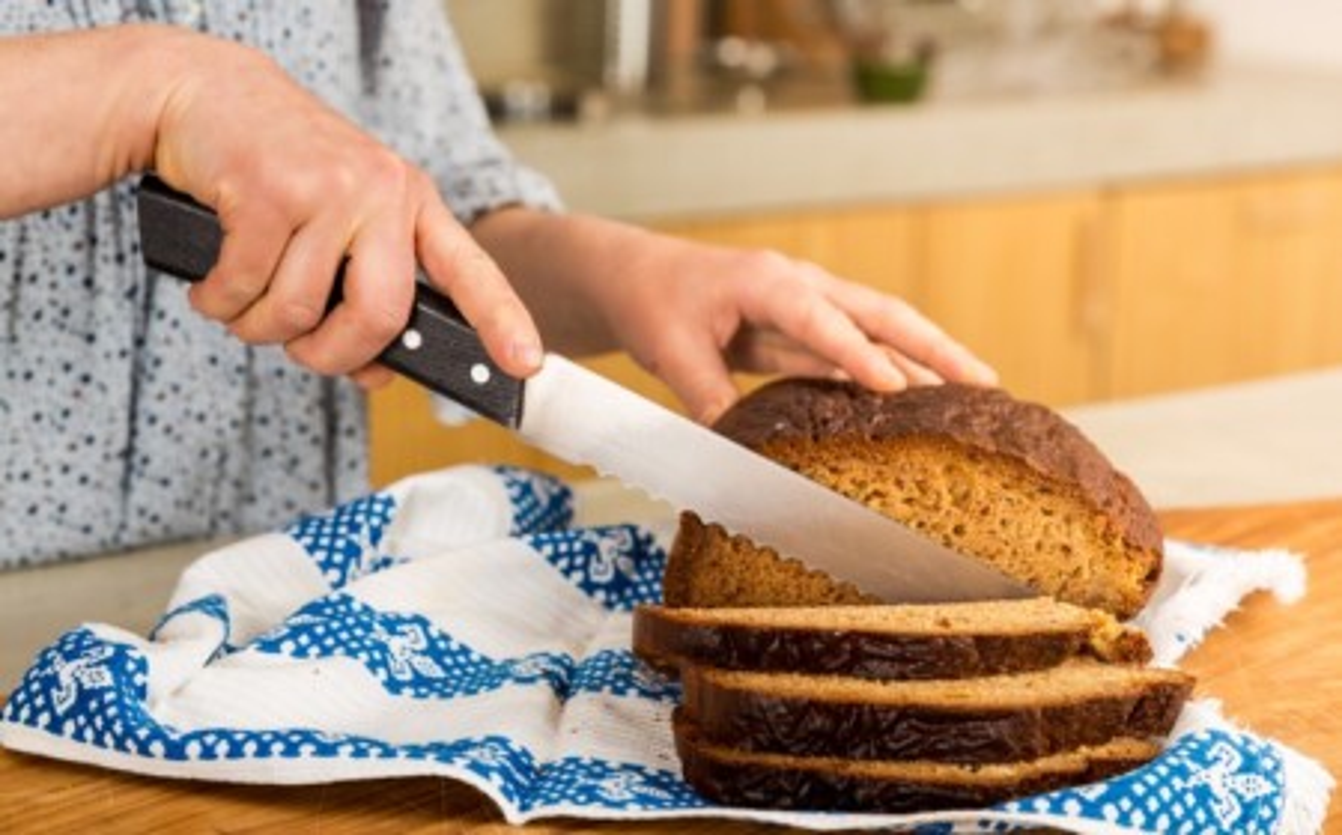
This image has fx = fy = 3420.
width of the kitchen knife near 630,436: 0.025 m.
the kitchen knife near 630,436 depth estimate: 1.049 m.
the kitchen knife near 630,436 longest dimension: 0.297 m.
